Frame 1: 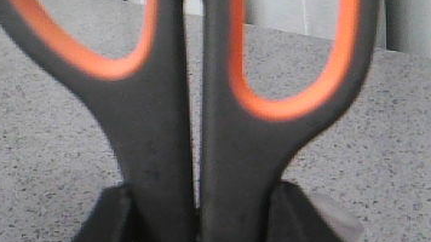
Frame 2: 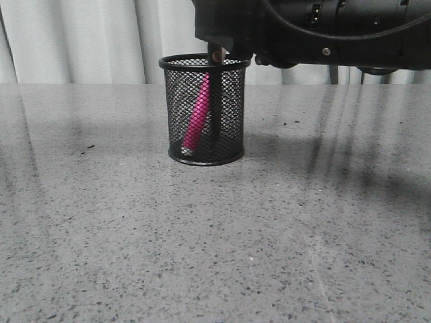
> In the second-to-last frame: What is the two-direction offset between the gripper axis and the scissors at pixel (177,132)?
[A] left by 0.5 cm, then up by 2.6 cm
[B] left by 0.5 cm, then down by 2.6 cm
[A] left by 0.5 cm, then up by 2.6 cm
